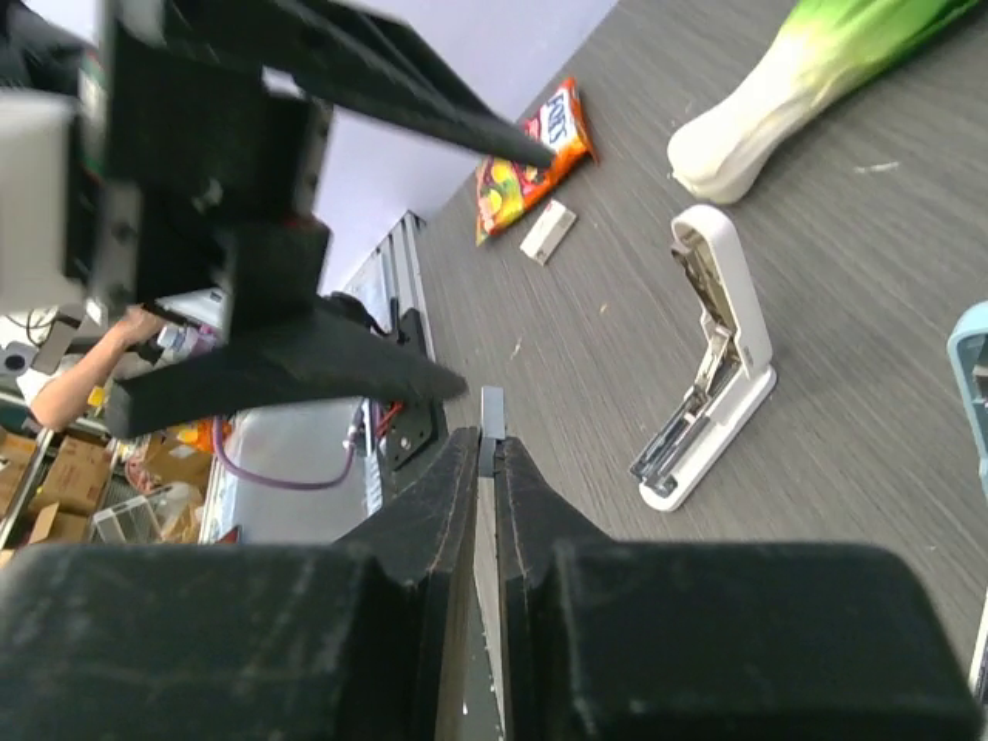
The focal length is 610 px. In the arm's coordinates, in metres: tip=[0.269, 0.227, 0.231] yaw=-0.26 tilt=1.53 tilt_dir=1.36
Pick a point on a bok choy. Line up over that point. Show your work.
Bok choy: at (831, 45)
Going straight down, the gripper lands at: (826, 611)
Error right in the image ≈ 0.111 m
Error up in the image ≈ 0.278 m
Image right, in the arm's axes = (cos(yaw), sin(yaw)) = (cos(-0.26), sin(-0.26)) = (0.966, -0.257)
Image up, in the arm's axes = (-sin(yaw), cos(yaw)) = (0.257, 0.966)
Move = error right × image right + error up × image up = 0.111 × (0.966, -0.257) + 0.278 × (0.257, 0.966) = (0.179, 0.240) m
Goal = tip + move = (0.269, 0.227) + (0.179, 0.240) = (0.448, 0.467) m
Length of the move = √(0.179² + 0.240²) = 0.299 m
Lined up before moving (within 0.02 m)? 0.299 ≥ 0.02, so no
